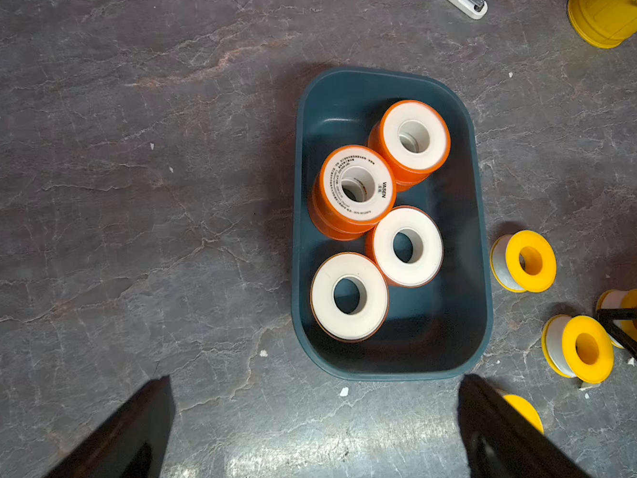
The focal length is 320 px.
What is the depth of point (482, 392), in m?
0.084
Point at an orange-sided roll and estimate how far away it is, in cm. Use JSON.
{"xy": [410, 137], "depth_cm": 31.8}
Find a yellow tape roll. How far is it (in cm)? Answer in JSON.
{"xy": [532, 277], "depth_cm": 32.2}
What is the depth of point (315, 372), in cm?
29.1
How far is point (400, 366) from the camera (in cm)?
25.7
